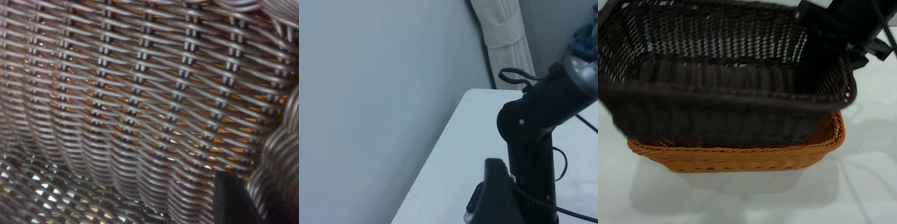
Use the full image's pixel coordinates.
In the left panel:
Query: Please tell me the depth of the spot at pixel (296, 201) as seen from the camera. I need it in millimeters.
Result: The spot at pixel (296, 201) sits about 115 mm away.
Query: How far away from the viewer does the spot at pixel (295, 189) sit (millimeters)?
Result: Approximately 116 mm.
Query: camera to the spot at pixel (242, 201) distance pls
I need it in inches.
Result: Around 4 in.
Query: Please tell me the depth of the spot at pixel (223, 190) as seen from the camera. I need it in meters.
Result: It's about 0.11 m away.
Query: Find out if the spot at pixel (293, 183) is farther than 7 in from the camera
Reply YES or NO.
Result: NO
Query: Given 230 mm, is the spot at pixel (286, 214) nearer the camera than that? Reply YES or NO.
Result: YES
